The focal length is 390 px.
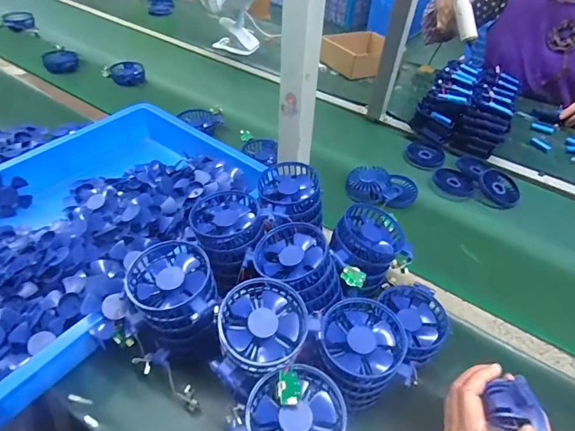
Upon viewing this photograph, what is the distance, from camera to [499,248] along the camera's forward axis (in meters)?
0.717

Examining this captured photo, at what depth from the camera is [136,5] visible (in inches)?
55.29

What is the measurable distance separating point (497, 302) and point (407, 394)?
1.302 ft

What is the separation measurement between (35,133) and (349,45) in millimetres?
937

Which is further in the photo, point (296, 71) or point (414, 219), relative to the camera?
point (414, 219)

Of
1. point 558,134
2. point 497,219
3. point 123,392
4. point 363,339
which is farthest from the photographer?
point 558,134

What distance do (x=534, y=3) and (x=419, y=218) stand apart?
72.5 centimetres

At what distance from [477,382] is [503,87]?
825 mm

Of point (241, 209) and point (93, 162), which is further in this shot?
point (93, 162)

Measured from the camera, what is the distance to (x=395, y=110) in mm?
1092

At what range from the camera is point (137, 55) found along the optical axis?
1115mm

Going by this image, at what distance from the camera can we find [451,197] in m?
0.766

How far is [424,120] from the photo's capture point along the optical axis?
891mm

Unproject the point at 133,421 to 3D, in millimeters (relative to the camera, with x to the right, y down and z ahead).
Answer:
(-186, 248, 464)

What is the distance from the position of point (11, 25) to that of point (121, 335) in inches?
48.26

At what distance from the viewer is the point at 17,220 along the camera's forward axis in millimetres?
637

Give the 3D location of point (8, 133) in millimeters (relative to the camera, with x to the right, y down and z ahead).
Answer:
(-559, -165, 772)

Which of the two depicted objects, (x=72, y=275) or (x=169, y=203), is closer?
(x=72, y=275)

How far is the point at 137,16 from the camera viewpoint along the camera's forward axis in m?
1.340

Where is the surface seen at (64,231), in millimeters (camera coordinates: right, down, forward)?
(-312, 23, 539)

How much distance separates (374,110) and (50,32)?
1039mm

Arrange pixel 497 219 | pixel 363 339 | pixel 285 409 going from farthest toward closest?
pixel 497 219, pixel 363 339, pixel 285 409

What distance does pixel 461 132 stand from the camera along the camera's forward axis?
868 mm
